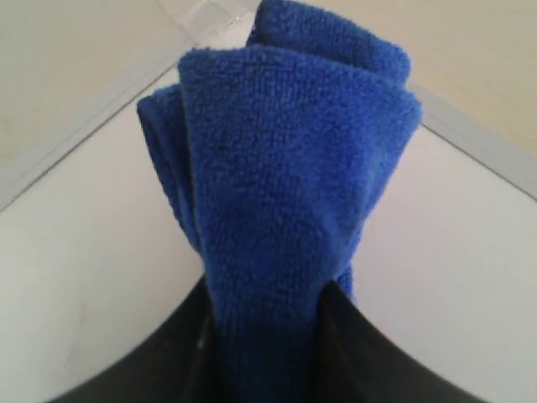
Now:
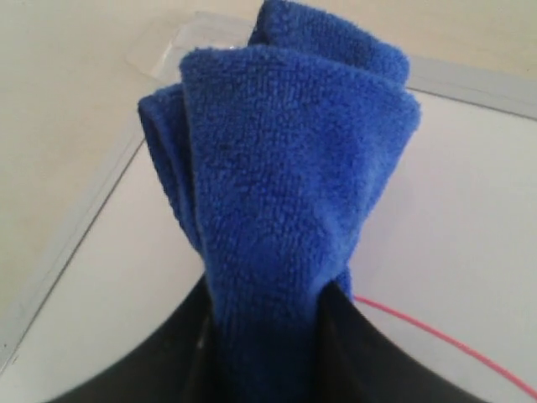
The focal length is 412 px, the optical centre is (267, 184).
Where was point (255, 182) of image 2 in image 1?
moved
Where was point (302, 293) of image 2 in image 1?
moved
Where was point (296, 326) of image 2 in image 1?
moved
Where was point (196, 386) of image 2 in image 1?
on the gripper
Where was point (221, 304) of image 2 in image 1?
on the gripper
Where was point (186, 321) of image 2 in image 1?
on the gripper
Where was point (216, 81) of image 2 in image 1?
moved
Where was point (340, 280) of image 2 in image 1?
on the gripper
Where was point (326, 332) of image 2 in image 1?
on the gripper
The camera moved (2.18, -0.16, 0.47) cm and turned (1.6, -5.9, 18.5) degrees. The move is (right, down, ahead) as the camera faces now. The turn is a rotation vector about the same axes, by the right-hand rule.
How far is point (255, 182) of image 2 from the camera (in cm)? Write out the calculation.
In image 1: it moved, so can't triangulate
Depth ≈ 9.4 cm
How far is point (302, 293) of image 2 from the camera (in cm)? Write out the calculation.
In image 1: it moved, so can't triangulate
Depth ≈ 8.8 cm
